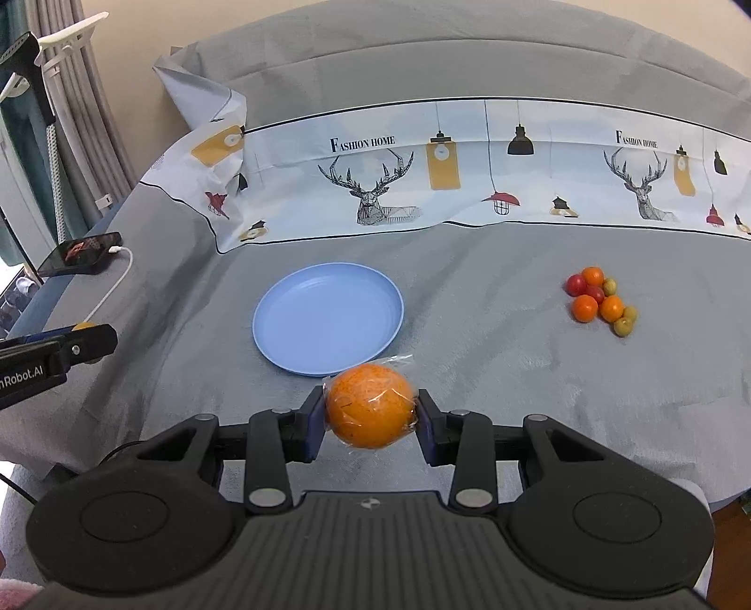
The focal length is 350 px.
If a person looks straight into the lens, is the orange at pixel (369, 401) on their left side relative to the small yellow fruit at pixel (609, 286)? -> no
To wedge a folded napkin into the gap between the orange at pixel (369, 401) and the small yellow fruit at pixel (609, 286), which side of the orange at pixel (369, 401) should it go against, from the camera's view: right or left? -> right
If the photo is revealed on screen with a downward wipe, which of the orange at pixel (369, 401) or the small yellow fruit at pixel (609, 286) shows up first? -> the small yellow fruit
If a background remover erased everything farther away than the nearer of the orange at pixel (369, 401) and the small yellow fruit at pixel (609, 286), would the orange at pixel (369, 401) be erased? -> no
